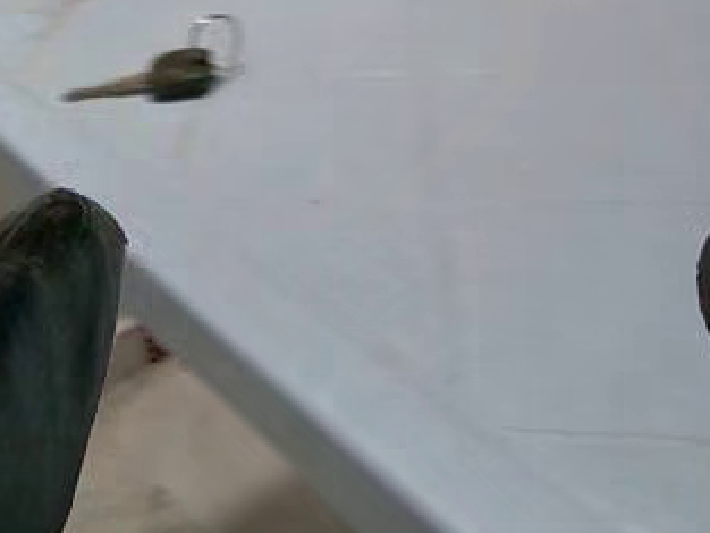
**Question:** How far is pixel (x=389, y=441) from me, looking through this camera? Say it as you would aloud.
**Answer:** Twenty-six centimetres

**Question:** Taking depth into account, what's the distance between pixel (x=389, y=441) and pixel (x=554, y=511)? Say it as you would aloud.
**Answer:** Five centimetres

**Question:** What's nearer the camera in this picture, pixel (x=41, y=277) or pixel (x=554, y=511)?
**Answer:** Pixel (x=41, y=277)

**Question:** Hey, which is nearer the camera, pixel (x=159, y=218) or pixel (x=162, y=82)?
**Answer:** Pixel (x=159, y=218)

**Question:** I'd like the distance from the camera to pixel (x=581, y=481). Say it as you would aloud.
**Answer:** Twenty-four centimetres

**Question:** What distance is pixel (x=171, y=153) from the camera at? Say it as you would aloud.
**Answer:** Forty centimetres

